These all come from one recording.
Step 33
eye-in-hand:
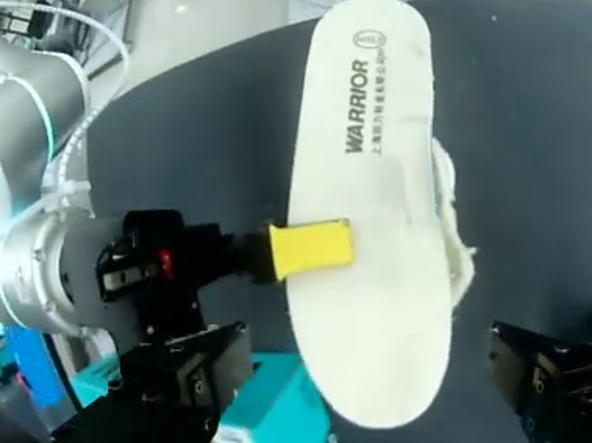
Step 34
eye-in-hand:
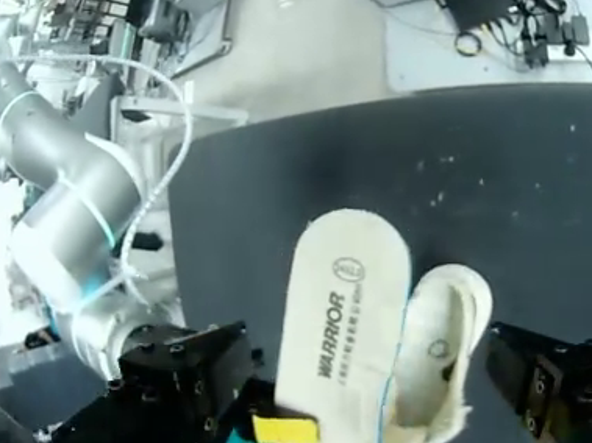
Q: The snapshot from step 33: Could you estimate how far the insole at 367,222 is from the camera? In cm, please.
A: Estimated at 15.7 cm.
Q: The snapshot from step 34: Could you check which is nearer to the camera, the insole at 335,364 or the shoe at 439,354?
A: I'd say the insole.
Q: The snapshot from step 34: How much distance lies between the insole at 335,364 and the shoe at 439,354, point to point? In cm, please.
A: Close to 20.1 cm.
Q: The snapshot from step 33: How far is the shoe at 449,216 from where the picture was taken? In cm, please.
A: Somewhere near 25.9 cm.
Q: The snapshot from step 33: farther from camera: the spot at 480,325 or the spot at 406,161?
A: The spot at 480,325 lies farther out.
